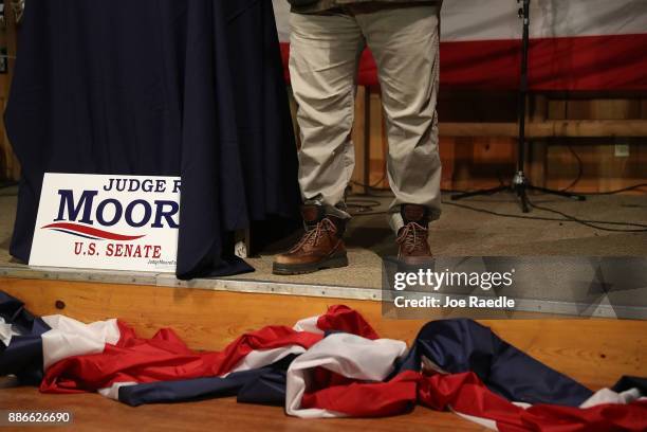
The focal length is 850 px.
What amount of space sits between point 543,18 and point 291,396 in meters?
2.26

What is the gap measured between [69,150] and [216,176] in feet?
1.40

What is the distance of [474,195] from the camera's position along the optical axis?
138 inches

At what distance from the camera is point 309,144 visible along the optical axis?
215 centimetres

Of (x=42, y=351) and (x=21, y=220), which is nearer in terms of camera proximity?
(x=42, y=351)

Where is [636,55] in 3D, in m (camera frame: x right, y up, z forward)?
(1.22, 0.62, 3.31)

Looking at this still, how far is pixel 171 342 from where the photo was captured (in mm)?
1978

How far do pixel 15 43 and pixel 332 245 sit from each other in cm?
272

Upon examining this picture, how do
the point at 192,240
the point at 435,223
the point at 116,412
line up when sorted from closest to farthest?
1. the point at 116,412
2. the point at 192,240
3. the point at 435,223

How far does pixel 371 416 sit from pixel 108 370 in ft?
1.88

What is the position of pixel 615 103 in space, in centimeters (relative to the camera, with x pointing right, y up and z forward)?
(122, 47, 356)

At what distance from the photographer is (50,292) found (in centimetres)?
211

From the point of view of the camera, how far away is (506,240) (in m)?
2.44

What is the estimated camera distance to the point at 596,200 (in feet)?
10.9

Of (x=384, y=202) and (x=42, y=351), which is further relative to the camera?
(x=384, y=202)

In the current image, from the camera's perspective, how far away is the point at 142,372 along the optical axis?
71.7 inches

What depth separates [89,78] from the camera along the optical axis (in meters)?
2.18

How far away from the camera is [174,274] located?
2.03 metres

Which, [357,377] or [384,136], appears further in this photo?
[384,136]

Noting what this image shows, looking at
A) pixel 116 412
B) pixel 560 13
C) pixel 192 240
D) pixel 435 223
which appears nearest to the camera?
pixel 116 412

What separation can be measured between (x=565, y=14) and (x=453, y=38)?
0.45 metres

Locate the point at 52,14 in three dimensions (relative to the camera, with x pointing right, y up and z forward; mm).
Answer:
(-696, 517, 2188)

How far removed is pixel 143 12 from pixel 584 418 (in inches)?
55.0
